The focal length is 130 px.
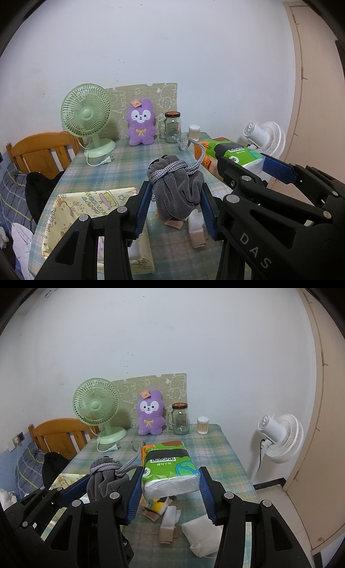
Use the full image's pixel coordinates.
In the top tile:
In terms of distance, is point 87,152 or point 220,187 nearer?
point 220,187

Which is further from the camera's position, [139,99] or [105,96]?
[139,99]

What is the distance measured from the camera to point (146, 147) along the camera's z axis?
60.3 centimetres

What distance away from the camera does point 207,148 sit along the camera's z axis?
0.481 ft

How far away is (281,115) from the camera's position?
0.849 m

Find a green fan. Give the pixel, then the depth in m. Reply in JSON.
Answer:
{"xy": [88, 120], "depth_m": 0.417}

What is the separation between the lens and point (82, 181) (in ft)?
1.272

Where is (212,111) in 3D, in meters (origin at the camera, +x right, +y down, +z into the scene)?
(0.221, -0.227, 0.727)

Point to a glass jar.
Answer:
[172, 127]

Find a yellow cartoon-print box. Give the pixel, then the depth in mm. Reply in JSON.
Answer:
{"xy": [86, 206], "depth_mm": 228}

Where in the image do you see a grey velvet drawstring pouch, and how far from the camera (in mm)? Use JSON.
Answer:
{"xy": [178, 190], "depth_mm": 105}

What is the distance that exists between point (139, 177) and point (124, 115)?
37.9 centimetres

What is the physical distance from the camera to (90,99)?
0.397 meters

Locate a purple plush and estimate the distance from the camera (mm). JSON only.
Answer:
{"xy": [141, 125], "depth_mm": 585}

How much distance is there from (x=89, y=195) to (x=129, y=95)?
0.529 meters

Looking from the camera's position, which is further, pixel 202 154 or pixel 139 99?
pixel 139 99

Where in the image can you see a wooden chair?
(41,151)

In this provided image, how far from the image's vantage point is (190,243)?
22.9cm

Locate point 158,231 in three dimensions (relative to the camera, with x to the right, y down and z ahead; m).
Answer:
(-0.035, 0.181, 0.257)

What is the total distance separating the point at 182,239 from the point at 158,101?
607 millimetres

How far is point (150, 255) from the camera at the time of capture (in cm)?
16.1

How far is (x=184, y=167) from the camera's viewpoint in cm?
12.3

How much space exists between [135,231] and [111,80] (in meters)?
0.680
